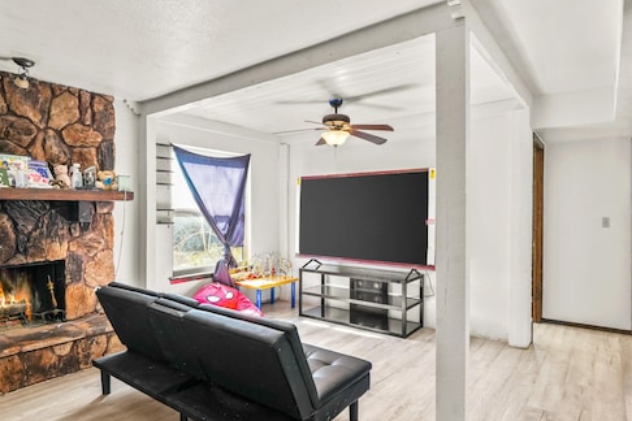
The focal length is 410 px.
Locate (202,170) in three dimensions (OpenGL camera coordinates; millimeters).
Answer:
(-1418, 489, -5062)

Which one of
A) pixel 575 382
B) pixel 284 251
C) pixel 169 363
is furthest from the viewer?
pixel 284 251

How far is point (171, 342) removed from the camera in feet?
8.27

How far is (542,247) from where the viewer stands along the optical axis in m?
4.96

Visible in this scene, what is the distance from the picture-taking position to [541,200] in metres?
4.96

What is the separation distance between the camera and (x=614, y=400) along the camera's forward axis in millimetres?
2930

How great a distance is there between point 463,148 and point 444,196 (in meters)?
0.27

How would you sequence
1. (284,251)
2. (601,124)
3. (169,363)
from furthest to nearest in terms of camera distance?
(284,251), (601,124), (169,363)

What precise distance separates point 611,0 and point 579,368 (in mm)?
2907

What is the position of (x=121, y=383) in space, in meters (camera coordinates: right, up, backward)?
(-1.53, -1.36, -3.13)

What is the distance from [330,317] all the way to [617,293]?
3238 mm

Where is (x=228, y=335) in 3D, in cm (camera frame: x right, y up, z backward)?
(-44, -64, -203)

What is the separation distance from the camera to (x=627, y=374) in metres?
3.40

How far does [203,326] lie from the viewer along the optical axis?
7.03 feet

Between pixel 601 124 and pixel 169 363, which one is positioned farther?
pixel 601 124

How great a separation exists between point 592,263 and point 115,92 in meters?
5.43

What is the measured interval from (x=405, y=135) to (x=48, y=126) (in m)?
3.72

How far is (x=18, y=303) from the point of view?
359 centimetres

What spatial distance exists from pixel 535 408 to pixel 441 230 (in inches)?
63.4

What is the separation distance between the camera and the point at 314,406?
209 cm

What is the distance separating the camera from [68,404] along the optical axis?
279 centimetres

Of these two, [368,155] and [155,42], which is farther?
[368,155]
